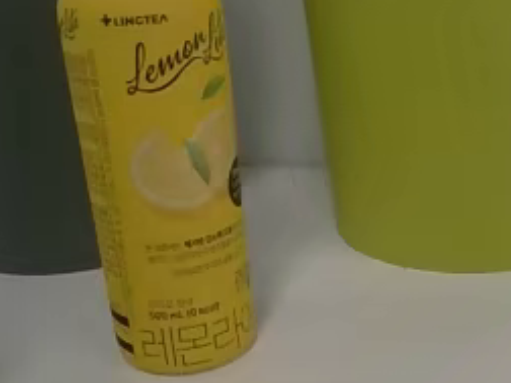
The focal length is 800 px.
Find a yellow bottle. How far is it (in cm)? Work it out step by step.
Pixel: (144, 47)
Endpoints: (75, 120), (231, 94)
Size in the image = √((231 - 75)² + (120 - 94)²) = 158 px
True size ≈ 6.1 cm
Depth = focal length · true size / size in the image = 800 · 6.1 / 158 = 30.9 cm
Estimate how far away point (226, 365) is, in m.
0.354
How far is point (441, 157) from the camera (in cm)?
40.0
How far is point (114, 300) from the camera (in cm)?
34.3
